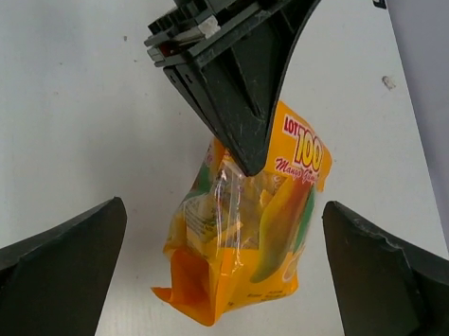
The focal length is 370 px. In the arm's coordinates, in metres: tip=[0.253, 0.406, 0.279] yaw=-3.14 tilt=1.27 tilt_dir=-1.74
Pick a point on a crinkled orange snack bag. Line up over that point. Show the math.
Crinkled orange snack bag: at (233, 249)
Going straight down, the gripper lands at: (106, 260)
Error right in the image ≈ 0.039 m
Error up in the image ≈ -0.006 m, after correcting for the viewing angle (in raw pixels, the point is above the landing spot)
Image right, in the arm's axes = (cos(yaw), sin(yaw)) = (cos(-3.14), sin(-3.14)) = (-1.000, -0.002)
Image up, in the arm's axes = (-sin(yaw), cos(yaw)) = (0.002, -1.000)
Move = error right · image right + error up · image up = 0.039 · (-1.000, -0.002) + (-0.006) · (0.002, -1.000) = (-0.039, 0.006) m
Goal = tip + move = (0.253, 0.406) + (-0.039, 0.006) = (0.214, 0.412) m
Length of the move = √((-0.039)² + 0.006²) = 0.039 m
Lined up before moving (within 0.02 m)? 0.039 ≥ 0.02, so no
